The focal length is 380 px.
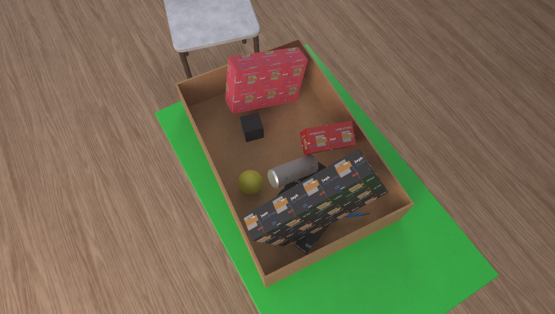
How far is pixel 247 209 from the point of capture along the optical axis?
3.412ft

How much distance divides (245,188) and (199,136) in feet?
0.60

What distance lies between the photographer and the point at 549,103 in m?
2.26

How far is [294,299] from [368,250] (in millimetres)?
226

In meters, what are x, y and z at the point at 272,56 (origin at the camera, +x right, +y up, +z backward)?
(-0.014, 0.278, -1.058)

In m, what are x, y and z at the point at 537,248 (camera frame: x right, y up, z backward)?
(1.268, -0.448, -1.864)

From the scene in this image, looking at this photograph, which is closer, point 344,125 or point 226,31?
point 344,125

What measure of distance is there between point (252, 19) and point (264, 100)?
3.197 ft

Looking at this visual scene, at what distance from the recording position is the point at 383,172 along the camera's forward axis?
39.20 inches

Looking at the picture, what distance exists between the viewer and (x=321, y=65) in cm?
127.3

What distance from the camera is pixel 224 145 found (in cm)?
113.1

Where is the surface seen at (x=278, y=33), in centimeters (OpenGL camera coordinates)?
(0.6, 81.3, -252.0)

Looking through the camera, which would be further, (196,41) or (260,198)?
(196,41)

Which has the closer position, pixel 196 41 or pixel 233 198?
pixel 233 198

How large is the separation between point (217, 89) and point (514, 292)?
5.372 ft

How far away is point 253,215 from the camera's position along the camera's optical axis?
81.6 cm

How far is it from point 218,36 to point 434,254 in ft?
4.67

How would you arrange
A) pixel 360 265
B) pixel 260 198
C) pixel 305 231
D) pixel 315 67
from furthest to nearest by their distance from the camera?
pixel 315 67, pixel 260 198, pixel 360 265, pixel 305 231

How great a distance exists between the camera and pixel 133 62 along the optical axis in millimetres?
2410

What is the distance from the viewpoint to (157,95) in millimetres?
2291

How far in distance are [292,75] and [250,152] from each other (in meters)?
0.25

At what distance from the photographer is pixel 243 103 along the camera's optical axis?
110.0 centimetres

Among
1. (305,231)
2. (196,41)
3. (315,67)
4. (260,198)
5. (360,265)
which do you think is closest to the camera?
(305,231)
